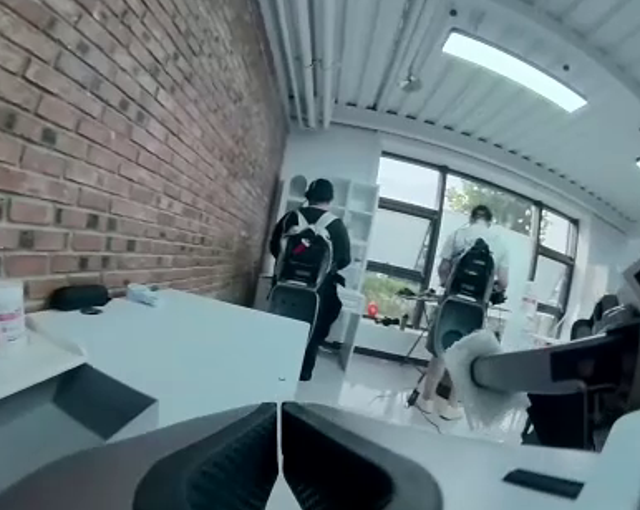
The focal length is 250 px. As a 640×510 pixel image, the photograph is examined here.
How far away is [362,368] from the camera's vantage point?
96.05 inches

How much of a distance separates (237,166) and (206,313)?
116.6 cm

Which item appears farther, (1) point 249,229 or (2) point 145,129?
(1) point 249,229

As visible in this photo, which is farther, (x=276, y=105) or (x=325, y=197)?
(x=276, y=105)

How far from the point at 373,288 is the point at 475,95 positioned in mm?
2436

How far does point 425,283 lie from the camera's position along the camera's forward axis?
10.250 feet

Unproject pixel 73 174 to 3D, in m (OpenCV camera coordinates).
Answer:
(-0.583, -0.219, 0.425)

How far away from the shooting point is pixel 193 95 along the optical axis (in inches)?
34.38

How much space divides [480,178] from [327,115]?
2255mm

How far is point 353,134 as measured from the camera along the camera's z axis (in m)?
3.000

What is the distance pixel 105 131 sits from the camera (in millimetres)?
496

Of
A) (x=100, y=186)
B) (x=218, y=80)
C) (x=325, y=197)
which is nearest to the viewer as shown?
(x=100, y=186)

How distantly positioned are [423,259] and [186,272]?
9.348 feet

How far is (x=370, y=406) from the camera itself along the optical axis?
1.696 metres

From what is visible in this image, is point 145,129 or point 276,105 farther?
point 276,105

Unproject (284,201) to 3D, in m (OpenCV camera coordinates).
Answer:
(-0.402, -0.629, 2.859)

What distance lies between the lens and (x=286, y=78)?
2085 mm

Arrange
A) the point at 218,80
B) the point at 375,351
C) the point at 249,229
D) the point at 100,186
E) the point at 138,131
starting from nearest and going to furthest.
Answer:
the point at 100,186, the point at 138,131, the point at 218,80, the point at 249,229, the point at 375,351

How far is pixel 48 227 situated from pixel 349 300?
209.5 centimetres

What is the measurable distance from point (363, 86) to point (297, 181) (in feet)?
4.270

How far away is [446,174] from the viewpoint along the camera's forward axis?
325.0cm

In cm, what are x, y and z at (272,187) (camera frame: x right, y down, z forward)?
(-50.1, -74.3, 267.5)

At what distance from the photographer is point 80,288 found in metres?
0.449
